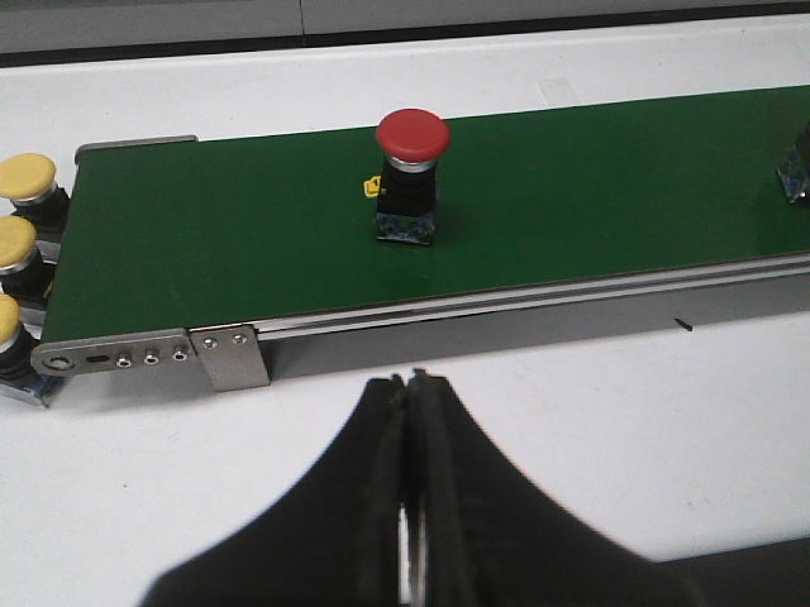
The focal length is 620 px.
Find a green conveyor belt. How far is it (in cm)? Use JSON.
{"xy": [211, 233], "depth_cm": 37.7}
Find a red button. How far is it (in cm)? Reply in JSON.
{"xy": [411, 135], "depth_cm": 33.0}
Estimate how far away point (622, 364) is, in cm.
40.9
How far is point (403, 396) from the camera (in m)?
0.101
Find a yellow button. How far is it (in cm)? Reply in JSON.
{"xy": [27, 173], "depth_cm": 39.4}
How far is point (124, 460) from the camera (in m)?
0.364
